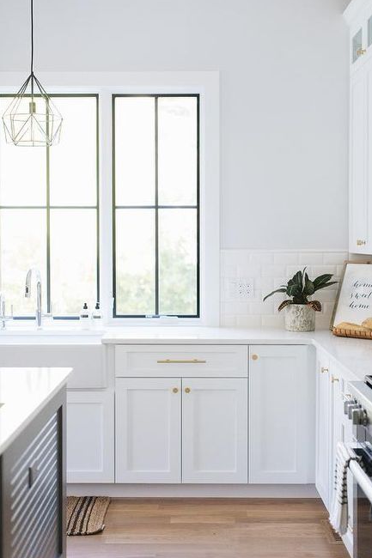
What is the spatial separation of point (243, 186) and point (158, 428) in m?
1.60

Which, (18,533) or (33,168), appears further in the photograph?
(33,168)

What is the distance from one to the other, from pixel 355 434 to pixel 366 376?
0.23 metres

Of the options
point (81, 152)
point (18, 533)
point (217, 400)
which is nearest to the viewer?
point (18, 533)

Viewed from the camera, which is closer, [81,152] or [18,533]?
[18,533]

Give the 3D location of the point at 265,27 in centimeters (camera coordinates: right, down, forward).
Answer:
(50, -159, 417)

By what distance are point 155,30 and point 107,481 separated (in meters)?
2.76

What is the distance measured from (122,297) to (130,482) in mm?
1229

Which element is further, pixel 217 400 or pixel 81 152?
pixel 81 152

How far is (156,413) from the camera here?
3.73m

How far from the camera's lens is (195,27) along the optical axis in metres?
4.18

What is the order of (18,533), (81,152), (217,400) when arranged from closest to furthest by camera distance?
(18,533)
(217,400)
(81,152)

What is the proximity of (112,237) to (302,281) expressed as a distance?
1.27m

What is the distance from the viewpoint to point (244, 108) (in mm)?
4189

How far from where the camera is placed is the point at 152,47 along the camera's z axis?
13.8 feet

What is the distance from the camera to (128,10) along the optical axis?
13.7ft

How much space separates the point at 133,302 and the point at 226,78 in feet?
5.14

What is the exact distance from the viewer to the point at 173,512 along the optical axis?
11.9 feet

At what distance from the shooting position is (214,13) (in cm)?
418

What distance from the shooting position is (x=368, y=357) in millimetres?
3040

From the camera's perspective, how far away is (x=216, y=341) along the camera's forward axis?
3.71m

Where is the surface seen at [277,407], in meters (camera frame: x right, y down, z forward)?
(0.51, 0.72, 3.71)

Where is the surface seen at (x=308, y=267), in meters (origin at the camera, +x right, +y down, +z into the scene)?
(0.78, -0.07, 4.21)
